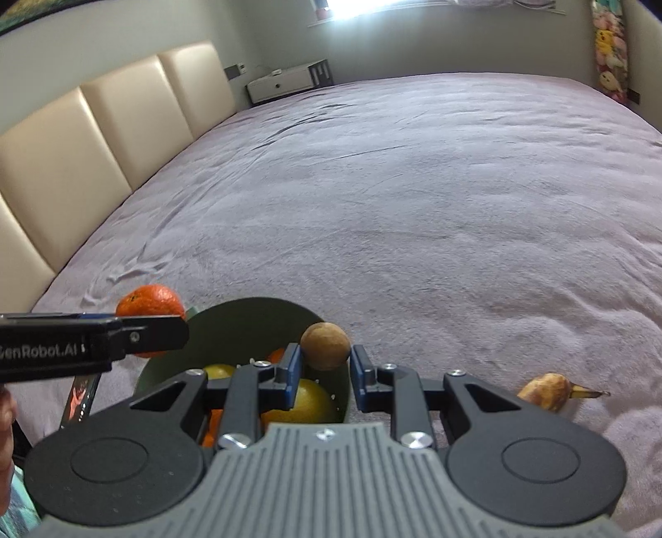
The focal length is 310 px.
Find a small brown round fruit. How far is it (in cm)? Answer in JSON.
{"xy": [326, 346], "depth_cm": 13.5}
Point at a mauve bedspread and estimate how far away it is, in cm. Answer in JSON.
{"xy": [414, 207], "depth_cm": 44.5}
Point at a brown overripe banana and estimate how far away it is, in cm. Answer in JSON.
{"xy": [550, 391], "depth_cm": 18.4}
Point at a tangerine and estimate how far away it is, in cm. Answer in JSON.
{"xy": [150, 304], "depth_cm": 15.6}
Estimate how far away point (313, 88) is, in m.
1.70
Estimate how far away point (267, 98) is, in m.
1.80
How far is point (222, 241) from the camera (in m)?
0.53
